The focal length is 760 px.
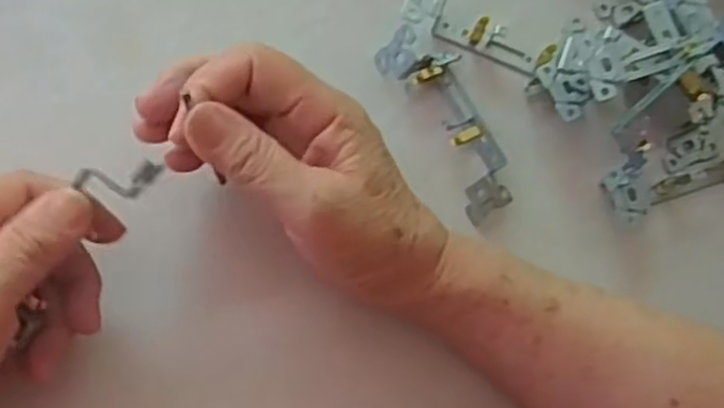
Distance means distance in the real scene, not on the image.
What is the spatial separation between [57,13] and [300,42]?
12.9 cm

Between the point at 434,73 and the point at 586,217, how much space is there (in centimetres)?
11.4

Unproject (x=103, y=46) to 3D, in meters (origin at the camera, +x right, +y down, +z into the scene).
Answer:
(-0.136, -0.081, 0.407)

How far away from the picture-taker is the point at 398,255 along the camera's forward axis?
324 mm

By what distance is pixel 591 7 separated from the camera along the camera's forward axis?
451mm

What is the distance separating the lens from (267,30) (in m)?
0.42

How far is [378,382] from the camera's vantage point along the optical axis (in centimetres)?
37.8

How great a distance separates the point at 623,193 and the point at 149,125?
24.0cm

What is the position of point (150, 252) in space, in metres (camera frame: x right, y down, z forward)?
(-0.101, 0.024, 0.358)

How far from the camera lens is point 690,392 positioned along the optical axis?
1.103ft

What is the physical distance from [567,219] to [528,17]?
0.11 metres

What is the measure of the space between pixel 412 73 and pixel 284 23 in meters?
0.07

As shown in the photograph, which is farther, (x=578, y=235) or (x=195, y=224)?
(x=578, y=235)

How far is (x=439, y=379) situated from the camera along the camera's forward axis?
0.38 meters

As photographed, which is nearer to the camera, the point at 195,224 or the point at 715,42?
the point at 195,224

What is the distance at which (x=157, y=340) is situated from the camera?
35.8 cm

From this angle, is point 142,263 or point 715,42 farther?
point 715,42

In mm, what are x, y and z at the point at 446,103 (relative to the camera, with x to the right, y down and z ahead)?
(45, -52, 422)

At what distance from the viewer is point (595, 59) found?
1.293ft

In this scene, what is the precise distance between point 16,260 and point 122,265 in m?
0.06

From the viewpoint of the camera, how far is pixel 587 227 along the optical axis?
0.42 meters
